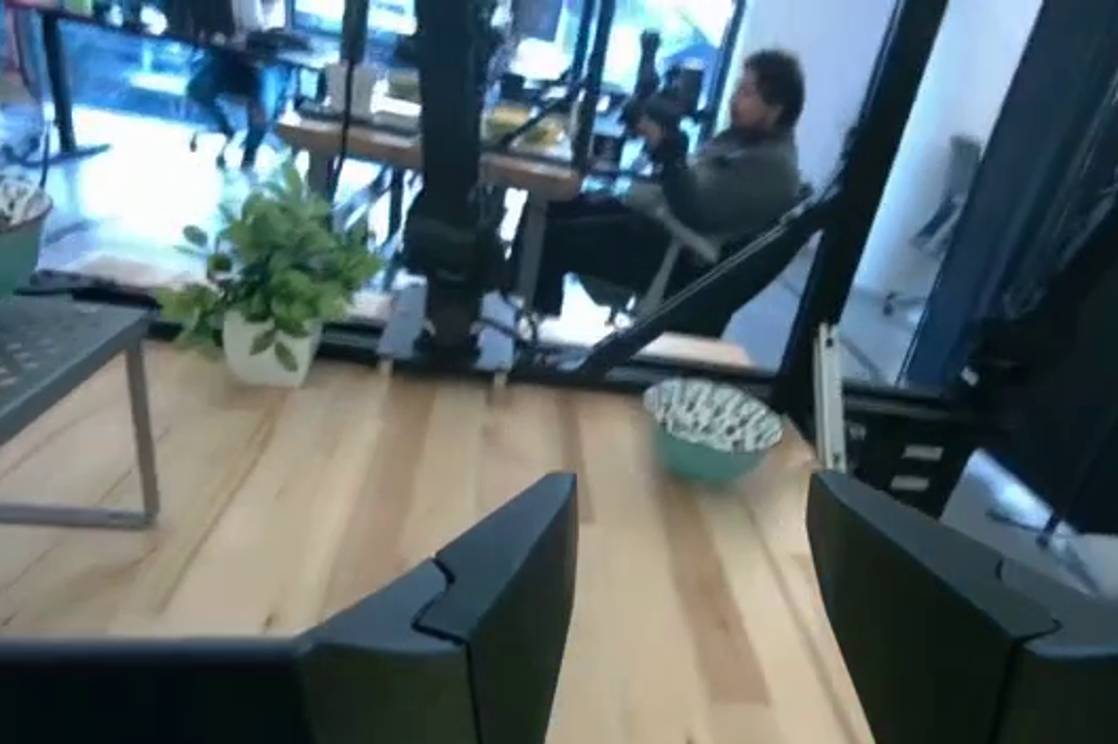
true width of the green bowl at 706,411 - 4 in
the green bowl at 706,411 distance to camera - 25 in
